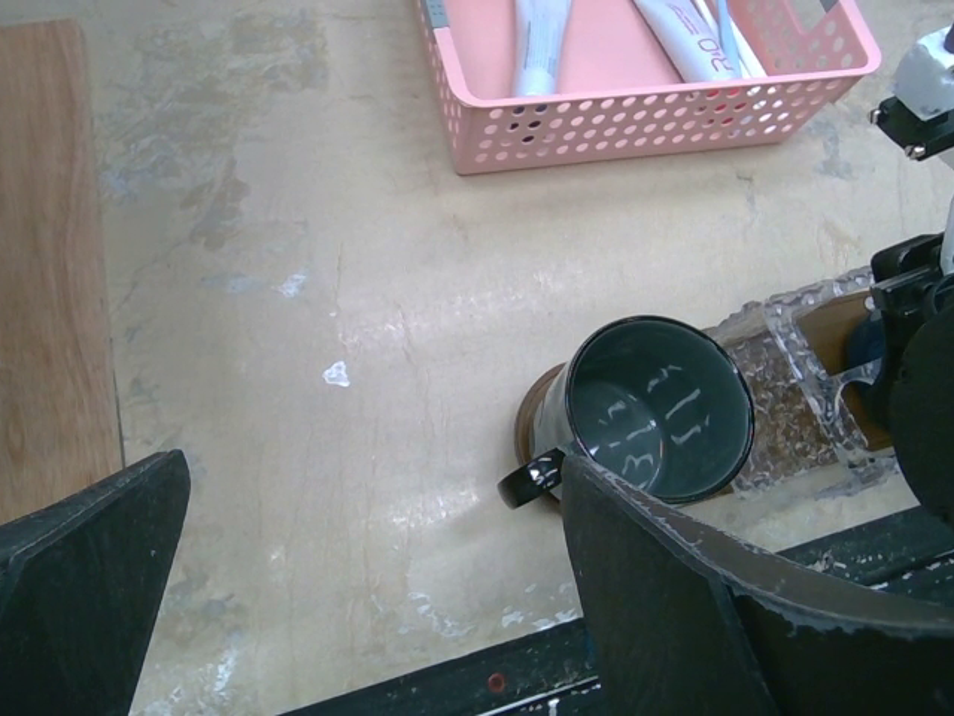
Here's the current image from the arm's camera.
1. distance left right from fingers to the dark cup located at 644,409? Report lengths in centimetres. Round it. Tell me briefly.
Just about 14 centimeters right.
2. How much reach is still needed along the approach axis to get level with the dark cup located at 644,409? Report lengths in centimetres. Round it. Tell me briefly.
14 centimeters along the approach axis.
3. Do you know how far the fingertips are from the pink lattice plastic basket located at 622,112? Report lengths in centimetres. Round it. Tell me briefly.
About 36 centimeters straight-line.
